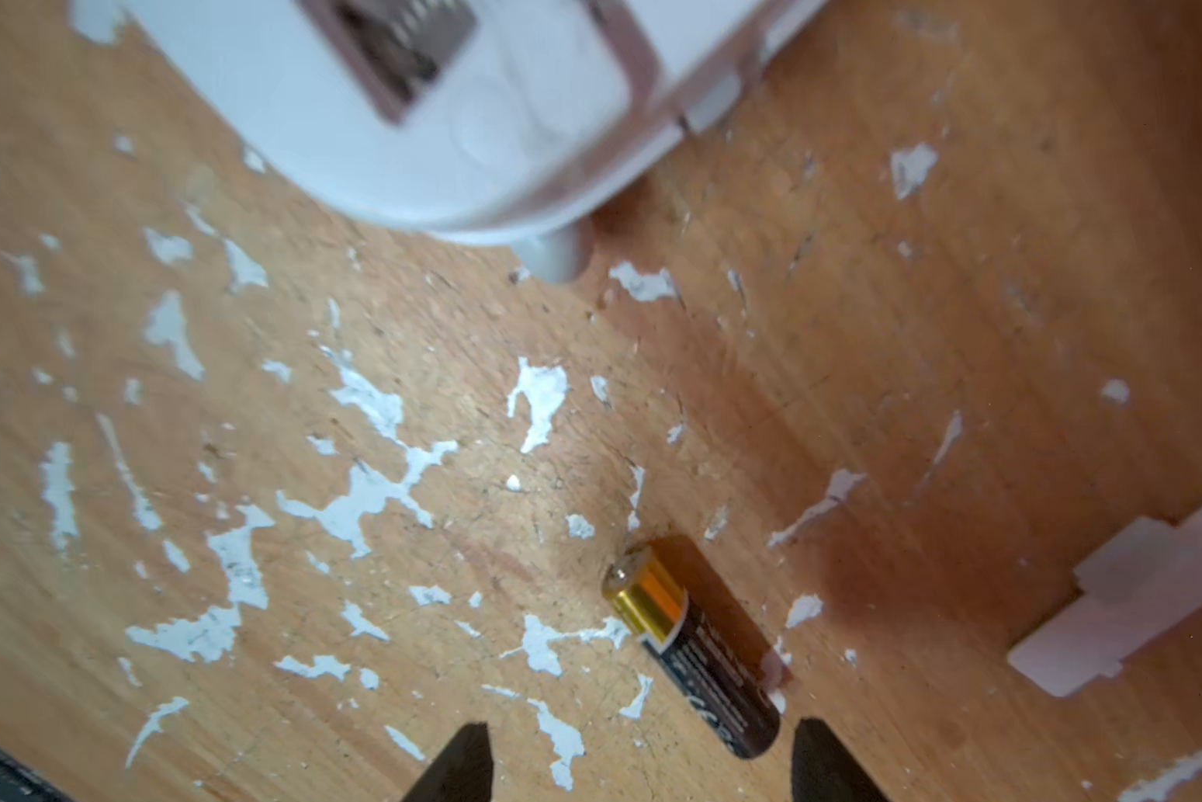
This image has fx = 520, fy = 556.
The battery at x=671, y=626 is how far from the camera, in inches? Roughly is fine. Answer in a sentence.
The z-distance from the camera to the battery at x=671, y=626 is 4 in.
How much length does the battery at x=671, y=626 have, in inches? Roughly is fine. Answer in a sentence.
The length of the battery at x=671, y=626 is about 2 in.
